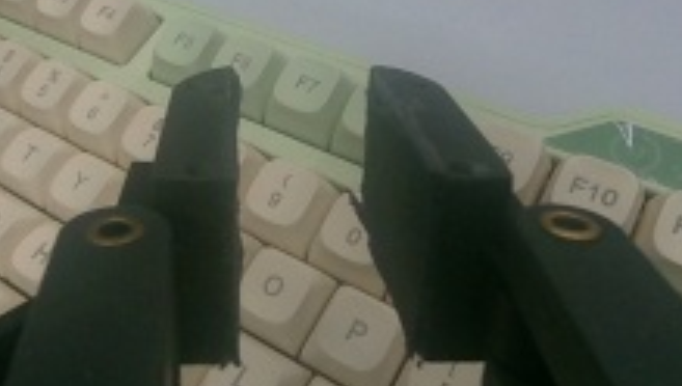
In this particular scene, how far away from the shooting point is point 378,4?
23.0cm

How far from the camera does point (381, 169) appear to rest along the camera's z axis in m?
0.096

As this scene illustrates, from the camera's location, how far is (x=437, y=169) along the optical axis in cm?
8.0

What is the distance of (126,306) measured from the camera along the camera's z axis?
6.1cm

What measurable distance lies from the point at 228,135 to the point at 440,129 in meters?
0.027

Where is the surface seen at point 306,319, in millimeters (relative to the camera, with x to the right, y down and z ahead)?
(-7, 25, 139)

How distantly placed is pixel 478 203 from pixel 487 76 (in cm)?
13.8

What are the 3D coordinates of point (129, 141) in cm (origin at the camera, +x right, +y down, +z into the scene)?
(-5.2, -1.3, 16.1)

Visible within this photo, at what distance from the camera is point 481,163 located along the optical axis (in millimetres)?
82

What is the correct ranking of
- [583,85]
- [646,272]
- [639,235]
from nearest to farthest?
[646,272]
[639,235]
[583,85]

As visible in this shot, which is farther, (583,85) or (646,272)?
(583,85)

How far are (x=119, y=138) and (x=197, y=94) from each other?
0.077 metres

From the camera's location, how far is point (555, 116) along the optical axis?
0.199 m

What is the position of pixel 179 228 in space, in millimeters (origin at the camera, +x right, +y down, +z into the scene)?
(-19, 4, 77)

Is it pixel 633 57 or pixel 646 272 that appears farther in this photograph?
pixel 633 57

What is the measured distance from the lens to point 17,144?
167mm

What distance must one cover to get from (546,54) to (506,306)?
149 mm

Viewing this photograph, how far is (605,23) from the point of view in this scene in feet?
0.714

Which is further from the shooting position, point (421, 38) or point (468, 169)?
point (421, 38)

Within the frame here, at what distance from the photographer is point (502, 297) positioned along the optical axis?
0.082 m

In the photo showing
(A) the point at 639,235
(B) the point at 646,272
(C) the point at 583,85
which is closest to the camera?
(B) the point at 646,272

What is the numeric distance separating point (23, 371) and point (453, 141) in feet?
0.183

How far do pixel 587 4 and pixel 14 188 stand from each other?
18.2 centimetres
